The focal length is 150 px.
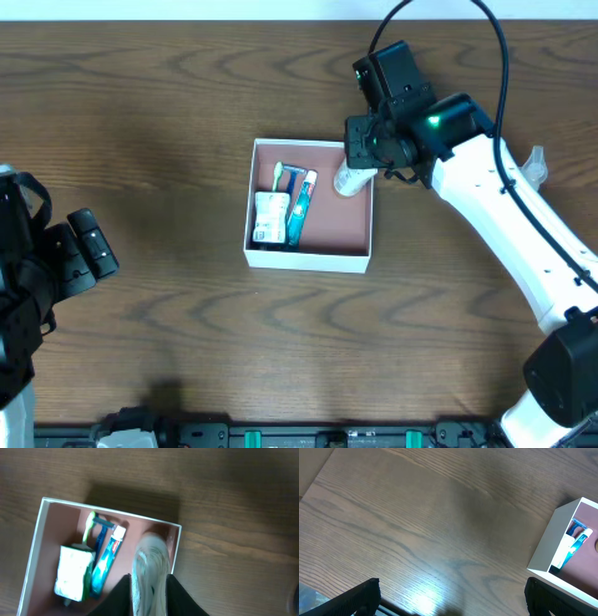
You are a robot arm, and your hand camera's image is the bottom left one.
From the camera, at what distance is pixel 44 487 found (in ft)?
1.00

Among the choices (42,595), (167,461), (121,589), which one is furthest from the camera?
(167,461)

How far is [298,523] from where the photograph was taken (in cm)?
24.3

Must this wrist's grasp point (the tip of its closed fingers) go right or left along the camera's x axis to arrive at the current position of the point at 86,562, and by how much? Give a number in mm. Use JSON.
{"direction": "left", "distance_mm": 100}

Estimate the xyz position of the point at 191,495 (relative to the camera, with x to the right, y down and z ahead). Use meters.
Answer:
(0.076, -0.063, 0.267)

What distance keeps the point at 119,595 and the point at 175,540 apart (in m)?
0.13

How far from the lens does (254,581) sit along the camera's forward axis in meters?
0.25

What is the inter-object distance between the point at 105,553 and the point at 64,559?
0.07 meters

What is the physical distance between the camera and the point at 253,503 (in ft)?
0.83

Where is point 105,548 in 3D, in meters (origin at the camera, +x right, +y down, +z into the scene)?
(-0.076, 0.031, 0.271)

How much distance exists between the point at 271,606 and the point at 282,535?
116 mm

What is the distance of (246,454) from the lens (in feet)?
0.84

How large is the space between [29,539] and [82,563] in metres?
0.15

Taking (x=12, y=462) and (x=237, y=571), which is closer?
(x=237, y=571)

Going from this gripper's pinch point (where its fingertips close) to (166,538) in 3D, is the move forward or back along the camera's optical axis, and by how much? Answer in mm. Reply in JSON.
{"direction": "forward", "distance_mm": 171}

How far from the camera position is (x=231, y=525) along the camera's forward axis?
25.7cm

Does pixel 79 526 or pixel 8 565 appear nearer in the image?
pixel 79 526

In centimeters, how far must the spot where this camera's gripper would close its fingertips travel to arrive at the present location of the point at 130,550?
18.2

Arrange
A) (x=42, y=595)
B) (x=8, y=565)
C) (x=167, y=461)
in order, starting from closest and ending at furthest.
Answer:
1. (x=42, y=595)
2. (x=167, y=461)
3. (x=8, y=565)

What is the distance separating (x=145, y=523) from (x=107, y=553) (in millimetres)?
85

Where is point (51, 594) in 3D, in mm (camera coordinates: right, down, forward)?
(-164, 108, 255)

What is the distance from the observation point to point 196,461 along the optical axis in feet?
0.88

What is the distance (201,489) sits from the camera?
26.5cm

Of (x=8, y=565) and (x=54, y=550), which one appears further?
(x=8, y=565)

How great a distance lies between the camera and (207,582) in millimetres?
259

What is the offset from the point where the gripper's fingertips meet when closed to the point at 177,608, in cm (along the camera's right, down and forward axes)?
(1.2, -0.4, -3.4)
